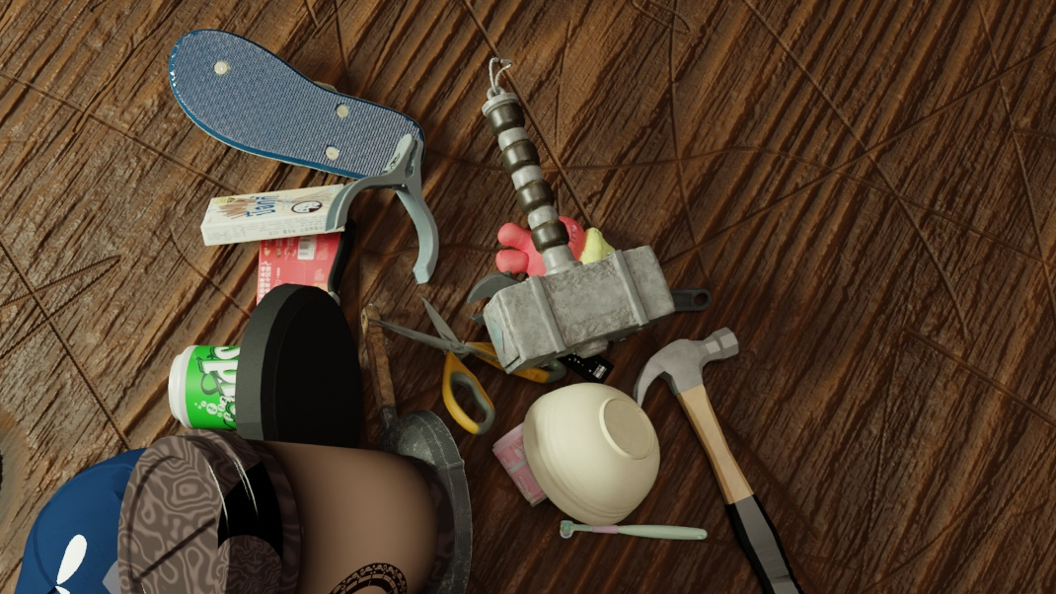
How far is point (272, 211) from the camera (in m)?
0.98
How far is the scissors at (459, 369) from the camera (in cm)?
93.9
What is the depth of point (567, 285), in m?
0.89
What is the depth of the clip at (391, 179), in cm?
97.3
